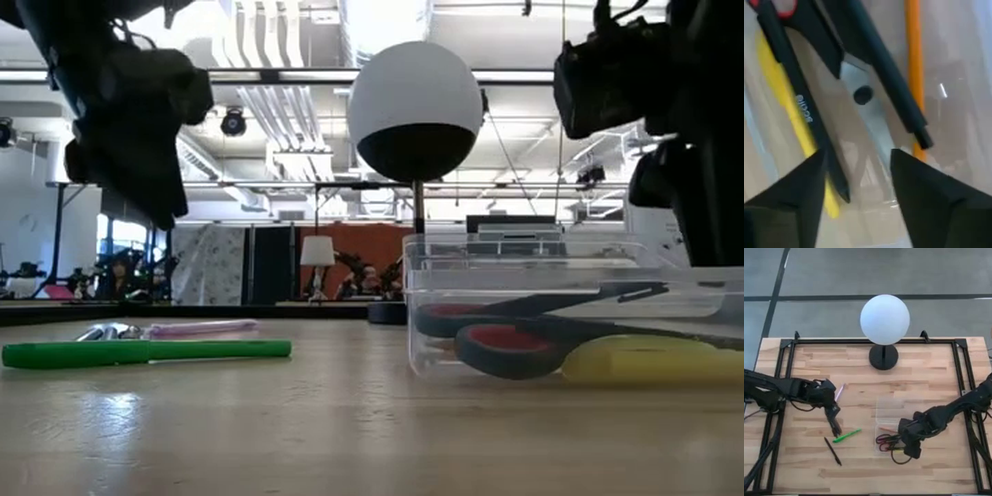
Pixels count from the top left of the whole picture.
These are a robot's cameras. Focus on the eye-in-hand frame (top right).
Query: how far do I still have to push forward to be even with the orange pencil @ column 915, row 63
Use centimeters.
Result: 3.7 cm ahead.
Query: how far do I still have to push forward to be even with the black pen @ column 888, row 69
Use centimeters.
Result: 2.2 cm ahead.
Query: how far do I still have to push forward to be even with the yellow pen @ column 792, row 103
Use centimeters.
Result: 4.3 cm ahead.
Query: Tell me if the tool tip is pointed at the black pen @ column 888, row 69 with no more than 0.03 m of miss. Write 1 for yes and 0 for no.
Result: 0
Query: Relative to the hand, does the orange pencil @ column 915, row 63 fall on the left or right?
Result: Looks like right.
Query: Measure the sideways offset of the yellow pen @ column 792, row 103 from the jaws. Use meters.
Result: 0.043 m left, roughly.
